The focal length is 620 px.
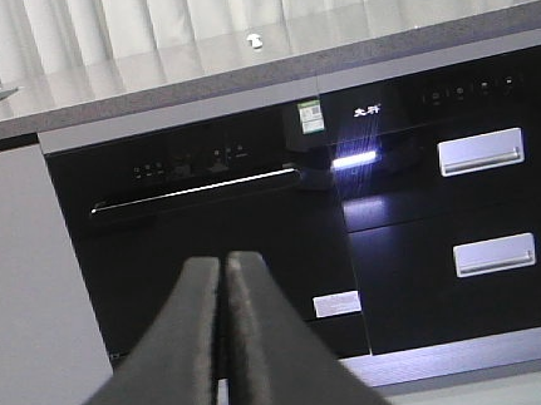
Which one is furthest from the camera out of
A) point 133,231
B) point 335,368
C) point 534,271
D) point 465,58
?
point 534,271

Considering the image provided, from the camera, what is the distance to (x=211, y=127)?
1.261 metres

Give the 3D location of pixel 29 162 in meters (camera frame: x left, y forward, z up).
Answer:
(0.501, 1.260, 0.082)

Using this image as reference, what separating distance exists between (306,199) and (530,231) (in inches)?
18.64

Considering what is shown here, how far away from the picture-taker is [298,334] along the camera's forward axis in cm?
9.1

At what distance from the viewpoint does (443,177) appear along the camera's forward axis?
4.356ft

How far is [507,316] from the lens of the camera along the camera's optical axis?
4.805 feet

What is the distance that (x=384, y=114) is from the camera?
1.269 m

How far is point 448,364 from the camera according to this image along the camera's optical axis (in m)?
1.513

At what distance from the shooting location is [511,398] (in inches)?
57.60

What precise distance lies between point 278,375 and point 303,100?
1194 mm

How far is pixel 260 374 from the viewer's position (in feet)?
0.267

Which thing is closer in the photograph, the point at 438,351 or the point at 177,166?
the point at 177,166

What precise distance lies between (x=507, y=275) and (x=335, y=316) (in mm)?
379

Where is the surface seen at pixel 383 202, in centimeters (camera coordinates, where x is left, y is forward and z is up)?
(-23.6, 134.4, 0.1)

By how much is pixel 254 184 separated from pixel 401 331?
19.23 inches

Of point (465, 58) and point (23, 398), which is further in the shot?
point (23, 398)

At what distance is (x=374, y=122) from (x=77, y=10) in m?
1.018

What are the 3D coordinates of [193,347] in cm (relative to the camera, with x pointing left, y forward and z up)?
(1.0, 8.5, -1.9)

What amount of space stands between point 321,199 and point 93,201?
485mm

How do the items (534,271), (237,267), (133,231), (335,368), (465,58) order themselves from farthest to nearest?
1. (534,271)
2. (133,231)
3. (465,58)
4. (237,267)
5. (335,368)

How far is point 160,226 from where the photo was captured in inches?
52.35

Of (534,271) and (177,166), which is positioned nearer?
(177,166)
